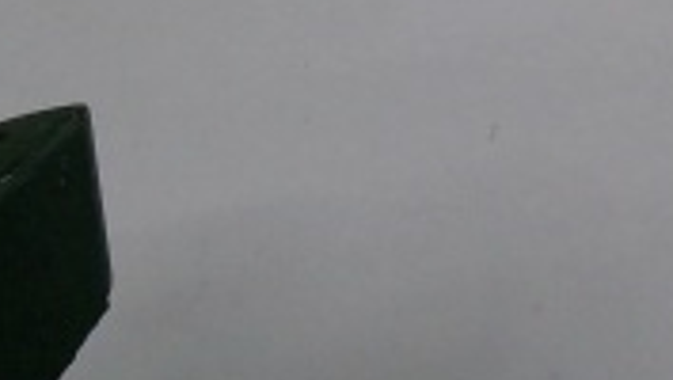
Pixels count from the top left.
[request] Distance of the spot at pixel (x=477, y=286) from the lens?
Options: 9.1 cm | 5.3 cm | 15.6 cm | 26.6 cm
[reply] 15.6 cm
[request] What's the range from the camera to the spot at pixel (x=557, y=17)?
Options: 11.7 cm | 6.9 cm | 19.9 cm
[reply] 19.9 cm
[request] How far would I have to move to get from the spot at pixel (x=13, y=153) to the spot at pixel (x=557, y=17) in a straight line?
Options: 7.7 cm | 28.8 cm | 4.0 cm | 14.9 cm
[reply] 14.9 cm
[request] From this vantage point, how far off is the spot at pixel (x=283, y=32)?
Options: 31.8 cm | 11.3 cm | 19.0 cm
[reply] 19.0 cm
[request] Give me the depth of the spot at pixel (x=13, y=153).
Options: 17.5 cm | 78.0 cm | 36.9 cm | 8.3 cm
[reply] 8.3 cm
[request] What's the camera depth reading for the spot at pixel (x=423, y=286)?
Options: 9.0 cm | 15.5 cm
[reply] 15.5 cm
